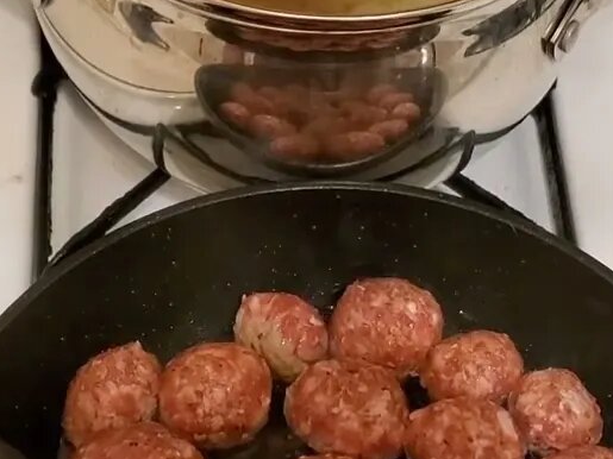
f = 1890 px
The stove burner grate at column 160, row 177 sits 69.3 cm from the camera.
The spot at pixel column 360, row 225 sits 66.7 cm from the camera.
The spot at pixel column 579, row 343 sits 67.1 cm from the camera.
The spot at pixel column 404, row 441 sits 65.4 cm from the camera.
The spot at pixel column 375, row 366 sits 66.0 cm from the camera.
